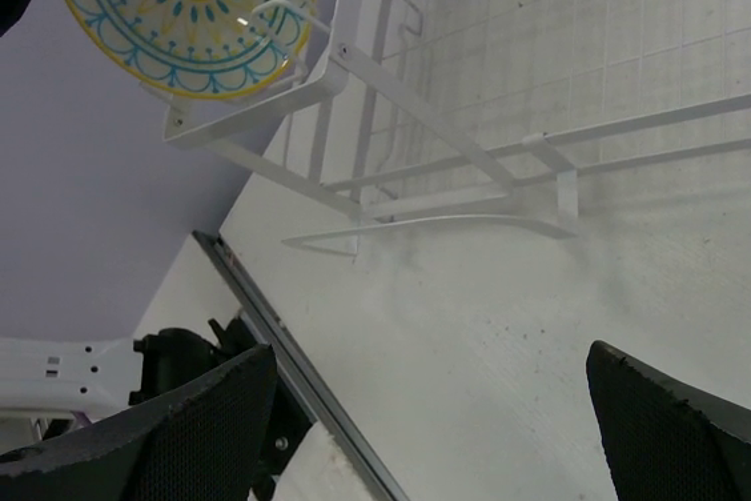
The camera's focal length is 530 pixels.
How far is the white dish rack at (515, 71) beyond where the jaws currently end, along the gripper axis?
~0.377 metres.

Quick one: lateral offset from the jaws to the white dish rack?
Right: 0.074 metres.

